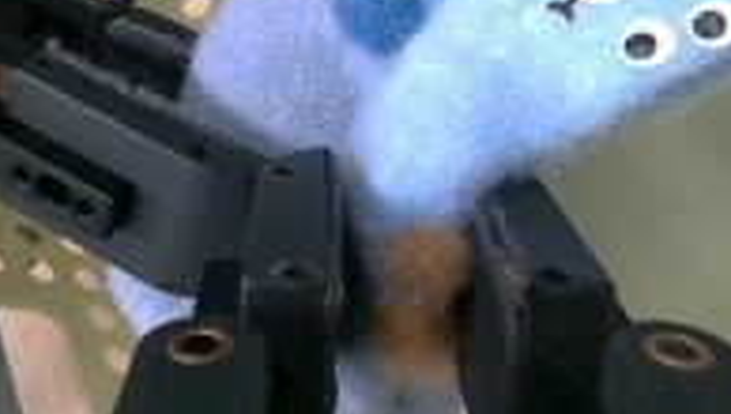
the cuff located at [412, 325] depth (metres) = 0.094
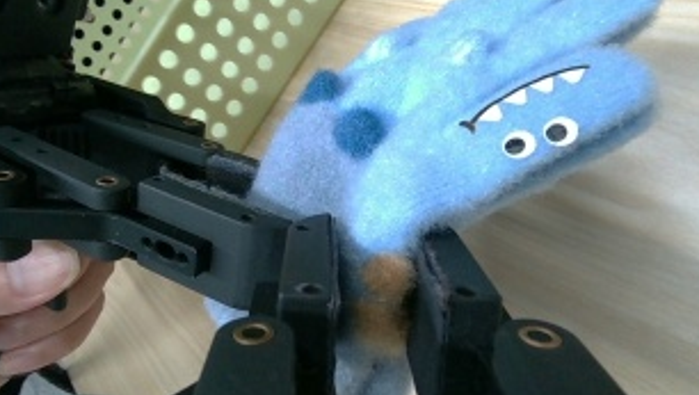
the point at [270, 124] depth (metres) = 0.286
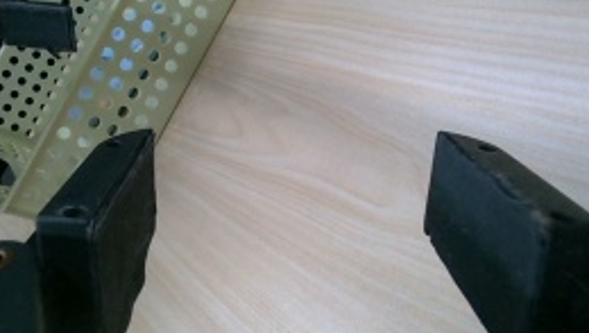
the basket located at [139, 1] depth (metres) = 0.310
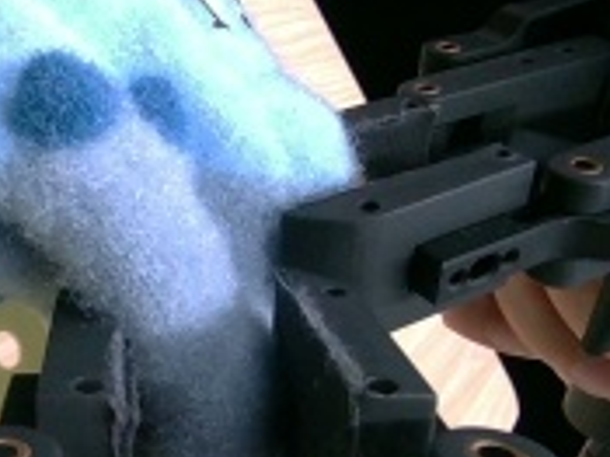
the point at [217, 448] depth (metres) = 0.088
